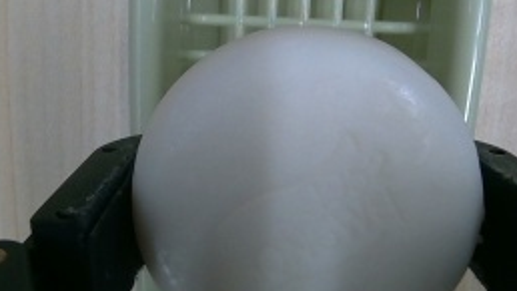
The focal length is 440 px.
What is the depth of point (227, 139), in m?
0.069
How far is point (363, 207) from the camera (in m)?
0.071
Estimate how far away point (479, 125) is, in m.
0.139
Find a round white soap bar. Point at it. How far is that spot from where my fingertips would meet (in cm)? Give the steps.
Where the fingertips would meet: pixel (295, 165), depth: about 11.4 cm
Round white soap bar: pixel (309, 185), depth: about 7.0 cm
Ahead = object depth - fingertip depth = 7.0 - 11.4 = -4.4 cm
Right of the fingertips: about -0.1 cm
Down from the fingertips: about 0.0 cm
Distance = sqrt(ahead^2 + right^2 + down^2) = sqrt((-4.4)^2 + (-0.1)^2 + 0.0^2) = 4.4 cm
